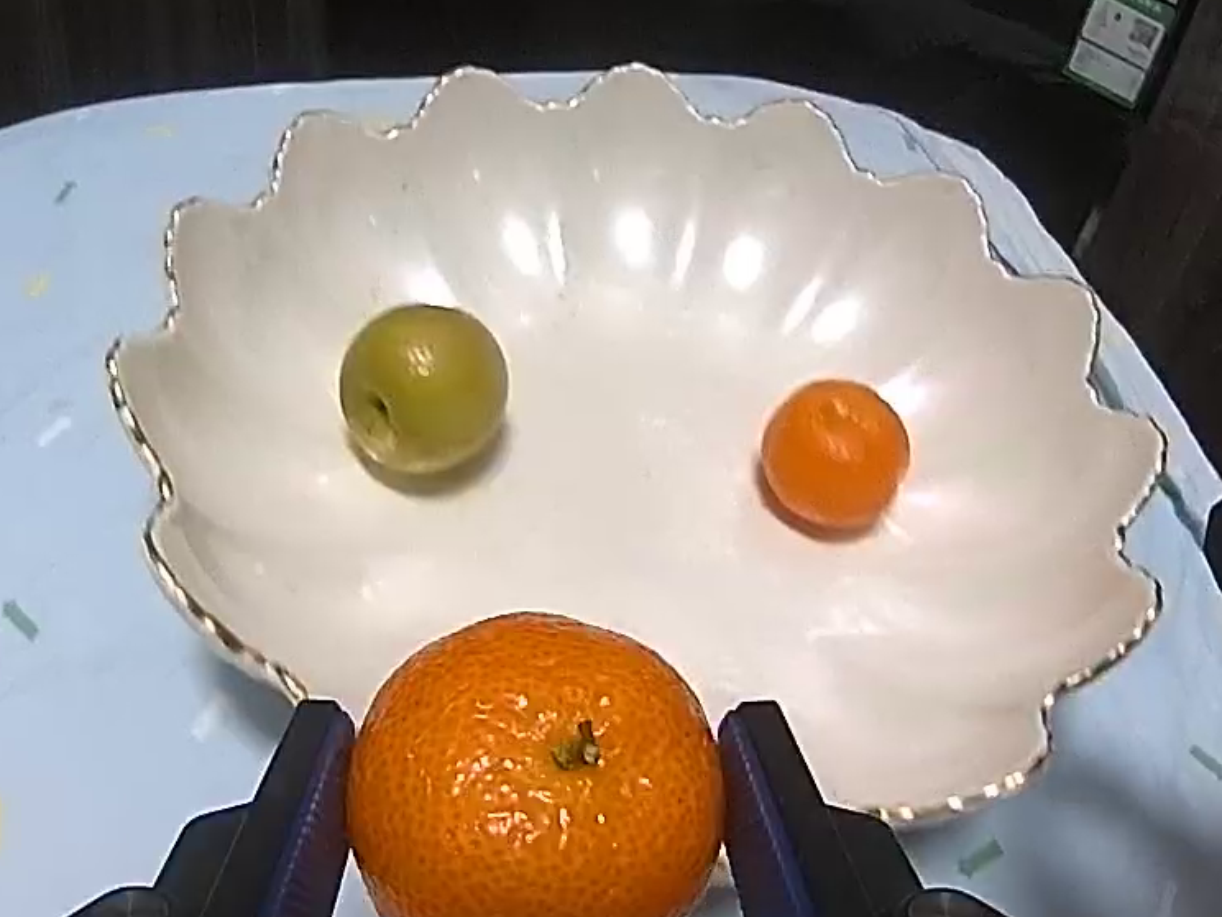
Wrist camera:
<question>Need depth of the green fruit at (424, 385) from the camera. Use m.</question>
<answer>Its depth is about 0.267m.</answer>
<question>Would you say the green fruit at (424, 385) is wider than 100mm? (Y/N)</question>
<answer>N</answer>
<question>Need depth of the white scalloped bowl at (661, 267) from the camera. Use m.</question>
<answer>Roughly 0.354m.</answer>
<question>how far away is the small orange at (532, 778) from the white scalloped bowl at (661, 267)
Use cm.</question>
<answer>They're about 28.0cm apart.</answer>
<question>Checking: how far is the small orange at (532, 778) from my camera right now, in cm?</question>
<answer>I'd say 9.8cm.</answer>
